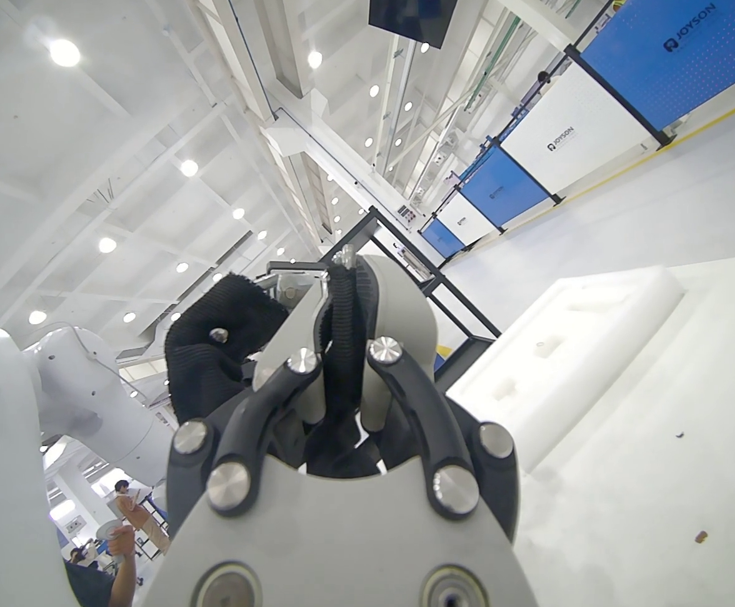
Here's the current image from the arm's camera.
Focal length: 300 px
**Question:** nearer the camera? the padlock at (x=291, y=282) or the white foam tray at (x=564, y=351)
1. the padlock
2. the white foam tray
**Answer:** 1

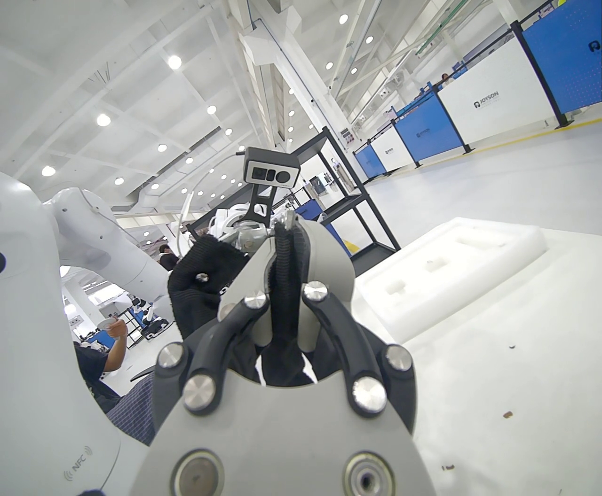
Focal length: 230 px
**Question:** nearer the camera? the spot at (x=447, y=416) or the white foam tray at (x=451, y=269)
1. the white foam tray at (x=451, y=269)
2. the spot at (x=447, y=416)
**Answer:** 2

